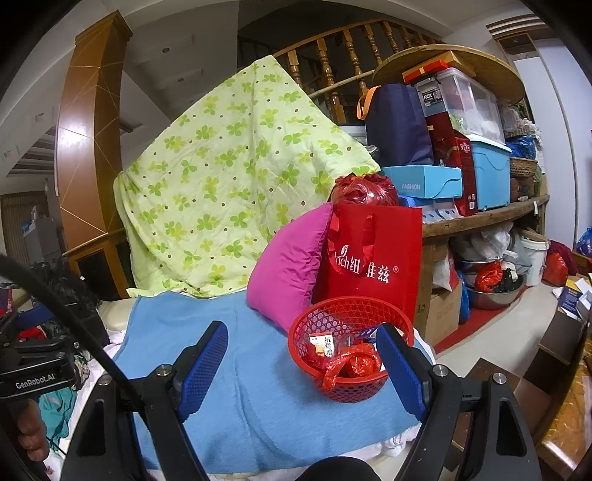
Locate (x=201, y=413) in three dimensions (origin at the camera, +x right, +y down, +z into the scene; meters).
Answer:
(-0.216, 0.336, 0.385)

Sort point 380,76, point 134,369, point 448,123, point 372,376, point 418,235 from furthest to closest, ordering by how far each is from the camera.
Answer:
point 380,76 > point 448,123 > point 134,369 > point 418,235 > point 372,376

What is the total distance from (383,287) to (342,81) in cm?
151.1

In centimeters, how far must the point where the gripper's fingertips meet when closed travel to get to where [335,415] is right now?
36.5

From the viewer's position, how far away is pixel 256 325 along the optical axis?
27.72 inches

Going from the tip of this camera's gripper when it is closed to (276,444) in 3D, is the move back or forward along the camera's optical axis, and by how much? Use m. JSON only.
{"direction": "forward", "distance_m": 0.192}

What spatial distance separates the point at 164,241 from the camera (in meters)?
1.099

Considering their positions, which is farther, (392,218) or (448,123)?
(448,123)

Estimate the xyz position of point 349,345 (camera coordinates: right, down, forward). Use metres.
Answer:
(0.099, 0.169, 0.426)

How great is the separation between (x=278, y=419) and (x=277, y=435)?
0.037 m

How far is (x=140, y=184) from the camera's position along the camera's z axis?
1.068 metres

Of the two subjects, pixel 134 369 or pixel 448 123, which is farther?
pixel 448 123

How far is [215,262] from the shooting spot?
114.9cm

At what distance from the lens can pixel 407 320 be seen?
40.2cm

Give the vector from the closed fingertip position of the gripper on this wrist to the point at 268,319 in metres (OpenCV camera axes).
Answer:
(-0.102, 0.153, 0.599)

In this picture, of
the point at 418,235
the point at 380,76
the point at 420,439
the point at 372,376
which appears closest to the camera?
the point at 420,439

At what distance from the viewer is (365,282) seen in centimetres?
54.0

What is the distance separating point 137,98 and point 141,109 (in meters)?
0.431

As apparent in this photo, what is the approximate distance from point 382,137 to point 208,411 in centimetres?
101.6

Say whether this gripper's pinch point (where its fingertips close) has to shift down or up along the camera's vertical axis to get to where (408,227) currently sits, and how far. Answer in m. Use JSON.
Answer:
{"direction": "up", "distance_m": 0.106}

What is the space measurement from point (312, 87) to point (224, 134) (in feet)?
2.748

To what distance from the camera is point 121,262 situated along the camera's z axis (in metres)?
1.038

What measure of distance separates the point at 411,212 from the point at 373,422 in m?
0.431

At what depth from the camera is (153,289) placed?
1.132 metres

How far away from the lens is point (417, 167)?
61.1 centimetres

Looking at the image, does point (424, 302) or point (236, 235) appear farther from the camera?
point (236, 235)

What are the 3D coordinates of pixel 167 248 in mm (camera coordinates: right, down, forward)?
(-711, -69, 1084)
